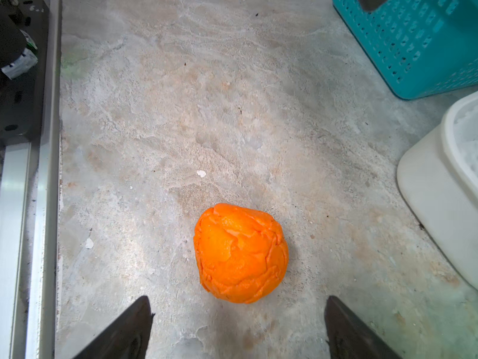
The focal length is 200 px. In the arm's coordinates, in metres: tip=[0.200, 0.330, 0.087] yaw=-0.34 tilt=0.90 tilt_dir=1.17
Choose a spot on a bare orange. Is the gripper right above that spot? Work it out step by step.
Bare orange: at (240, 253)
Spot straight below the gripper: (232, 302)
Gap right in the image ≈ 0.003 m
Gap up in the image ≈ 0.023 m
Image right, in the arm's axes = (cos(yaw), sin(yaw)) = (cos(-0.34), sin(-0.34)) = (0.943, -0.333)
Image up, in the arm's axes = (-sin(yaw), cos(yaw)) = (0.333, 0.943)
Move = gap right * image right + gap up * image up = 0.003 * (0.943, -0.333) + 0.023 * (0.333, 0.943) = (0.010, 0.021) m
Target = tip + move = (0.200, 0.330) + (0.010, 0.021) = (0.210, 0.351) m
Distance to move = sqrt(0.010^2 + 0.021^2) = 0.023 m
Lined up (within 0.02 m)? 0.023 >= 0.02, so no
